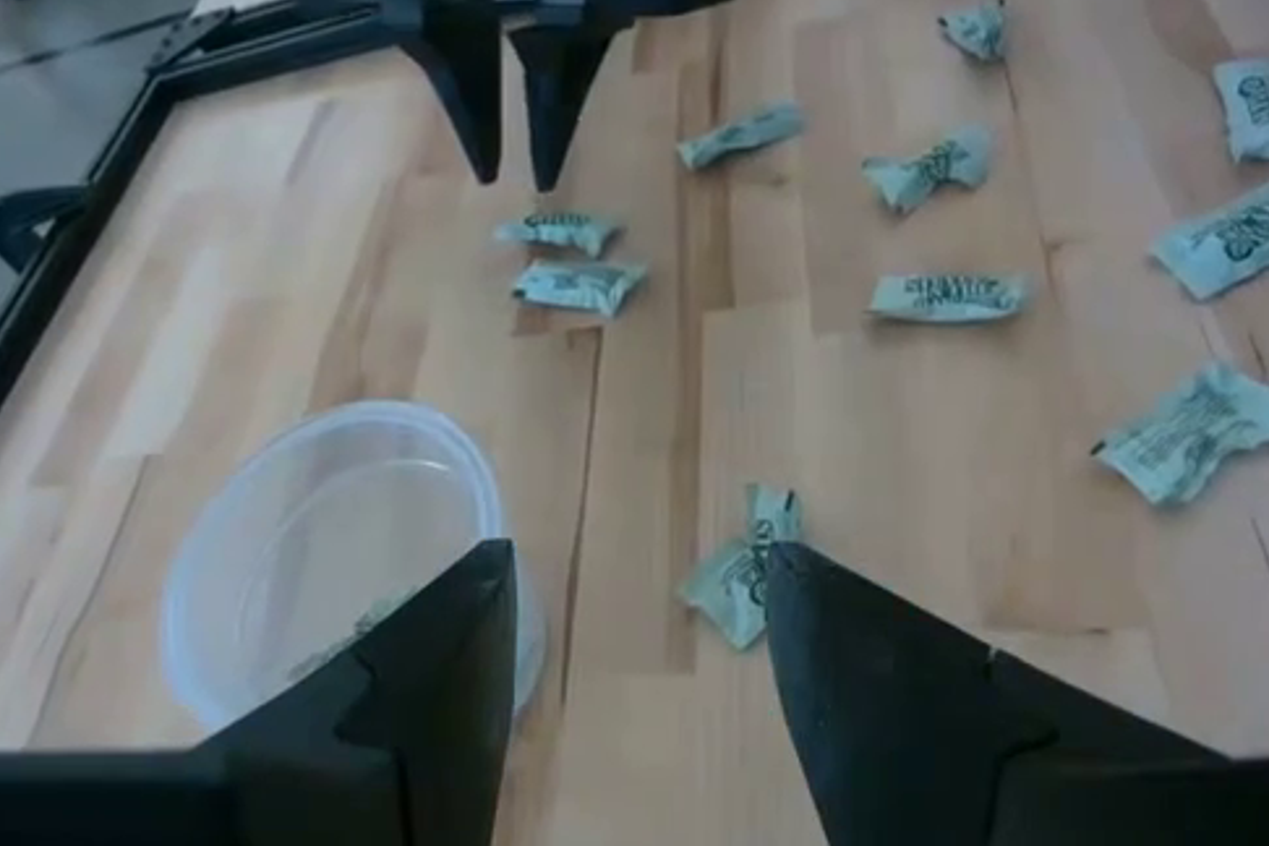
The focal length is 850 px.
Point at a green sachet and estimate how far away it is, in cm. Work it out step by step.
Location: (1223, 413)
Endpoints: (1174, 391), (1220, 460)
Size in the image = √((1220 − 1174)² + (460 − 391)²) = 83 px
Physical size ≈ 2.6 cm
Distance = focal length × physical size / size in the image = 850 × 2.6 / 83 = 26.6 cm
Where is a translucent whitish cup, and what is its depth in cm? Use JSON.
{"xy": [359, 505], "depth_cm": 28.2}
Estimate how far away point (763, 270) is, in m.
0.359
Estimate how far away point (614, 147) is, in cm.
43.8
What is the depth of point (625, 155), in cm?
43.1
